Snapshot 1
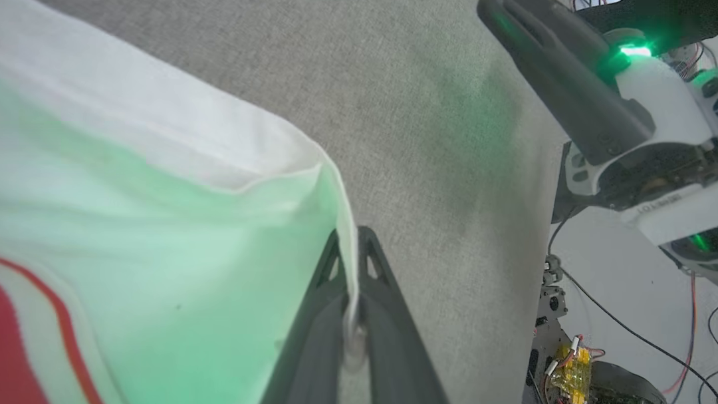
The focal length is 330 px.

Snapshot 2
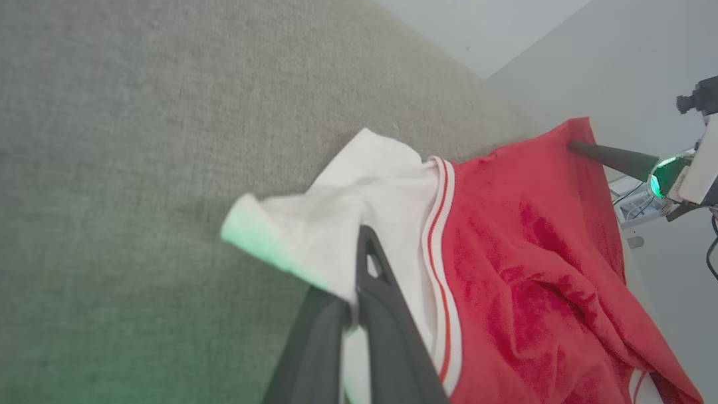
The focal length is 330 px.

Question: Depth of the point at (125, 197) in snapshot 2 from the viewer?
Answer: About 11.2 cm.

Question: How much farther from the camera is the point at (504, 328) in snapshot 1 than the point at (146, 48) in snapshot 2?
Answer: 9.9 cm.

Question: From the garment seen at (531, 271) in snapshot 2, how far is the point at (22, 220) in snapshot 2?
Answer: About 25.5 cm.

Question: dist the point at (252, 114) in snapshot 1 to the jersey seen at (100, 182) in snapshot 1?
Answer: About 6.4 cm.

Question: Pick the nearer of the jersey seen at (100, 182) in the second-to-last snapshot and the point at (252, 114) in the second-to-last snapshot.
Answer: The jersey seen at (100, 182) in the second-to-last snapshot.

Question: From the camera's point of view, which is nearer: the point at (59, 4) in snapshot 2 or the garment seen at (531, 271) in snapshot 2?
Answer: The point at (59, 4) in snapshot 2.

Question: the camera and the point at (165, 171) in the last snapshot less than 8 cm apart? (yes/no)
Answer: No.

